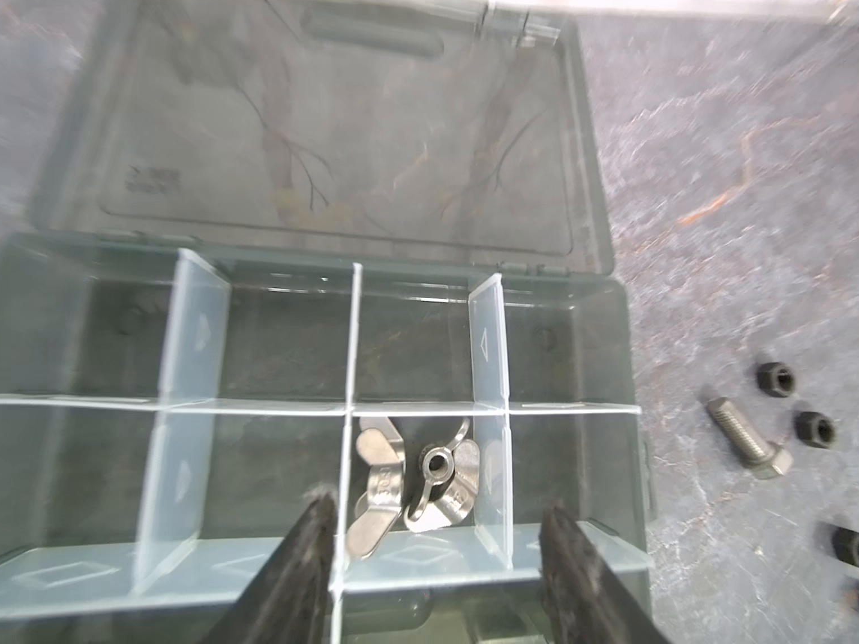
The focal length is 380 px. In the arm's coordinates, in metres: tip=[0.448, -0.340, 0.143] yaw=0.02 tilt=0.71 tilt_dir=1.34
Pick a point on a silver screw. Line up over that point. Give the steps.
Silver screw: pixel (768, 459)
Going straight down, the gripper lands at: (392, 456)
Gap right in the picture ≈ 0.240 m
Gap up in the picture ≈ -0.011 m
Picture right, in the arm's axes = (cos(yaw), sin(yaw)) = (cos(0.02), sin(0.02)) = (1.000, 0.020)
Picture up, in the arm's axes = (-sin(yaw), cos(yaw)) = (-0.020, 1.000)
Move = gap right * picture right + gap up * picture up = 0.240 * (1.000, 0.020) + (-0.011) * (-0.020, 1.000) = (0.240, -0.006) m
Goal = tip + move = (0.448, -0.340) + (0.240, -0.006) = (0.688, -0.346) m
Length of the move = sqrt(0.240^2 + (-0.006)^2) = 0.240 m
Lined up already (within 0.02 m)? 0.240 >= 0.02, so no
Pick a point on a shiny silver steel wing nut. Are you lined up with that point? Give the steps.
Shiny silver steel wing nut: pixel (378, 509)
Going straight down, the gripper lands at: (392, 456)
Gap right in the picture ≈ -0.007 m
Gap up in the picture ≈ -0.020 m
Picture right, in the arm's axes = (cos(yaw), sin(yaw)) = (cos(0.02), sin(0.02)) = (1.000, 0.020)
Picture up, in the arm's axes = (-sin(yaw), cos(yaw)) = (-0.020, 1.000)
Move = gap right * picture right + gap up * picture up = -0.007 * (1.000, 0.020) + (-0.020) * (-0.020, 1.000) = (-0.007, -0.020) m
Goal = tip + move = (0.448, -0.340) + (-0.007, -0.020) = (0.441, -0.360) m
Length of the move = sqrt((-0.007)^2 + (-0.020)^2) = 0.021 m
Lined up (within 0.02 m)? 0.021 >= 0.02, so no
